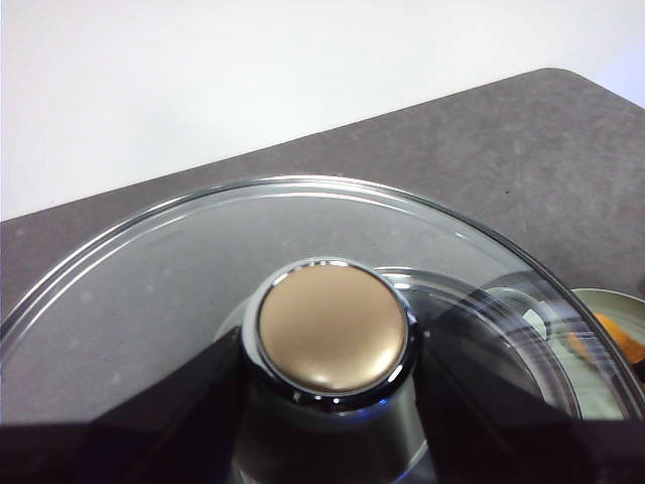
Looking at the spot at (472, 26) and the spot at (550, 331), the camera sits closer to the spot at (550, 331).
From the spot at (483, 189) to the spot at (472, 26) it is 32.1 centimeters.
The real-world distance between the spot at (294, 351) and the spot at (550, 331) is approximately 10.5 centimeters.
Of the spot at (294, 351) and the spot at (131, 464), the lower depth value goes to the spot at (131, 464).
